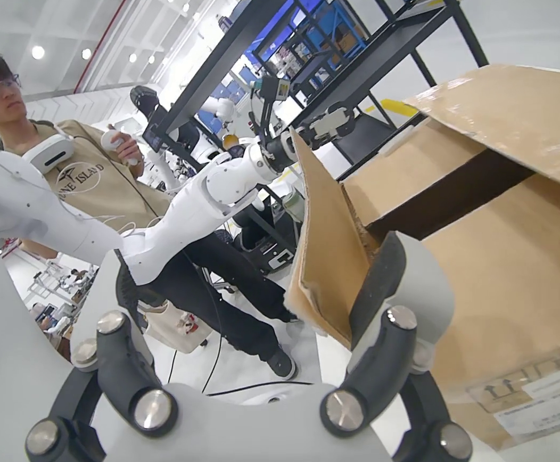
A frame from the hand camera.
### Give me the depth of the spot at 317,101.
88.6cm.

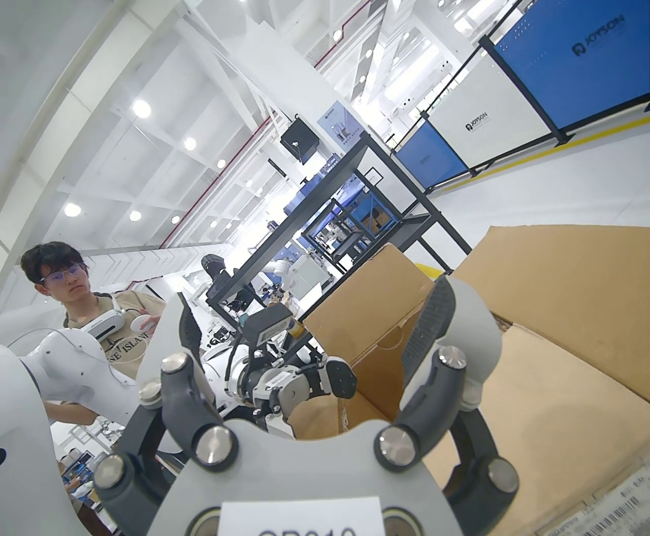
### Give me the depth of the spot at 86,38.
304.5cm.

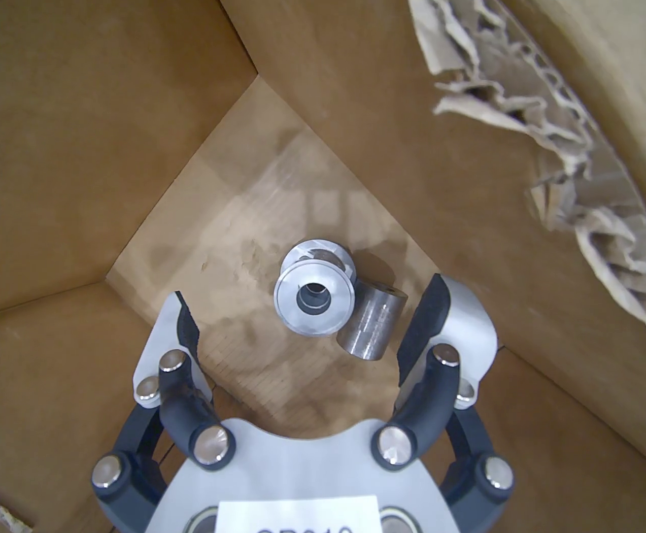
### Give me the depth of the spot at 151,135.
13.3cm.

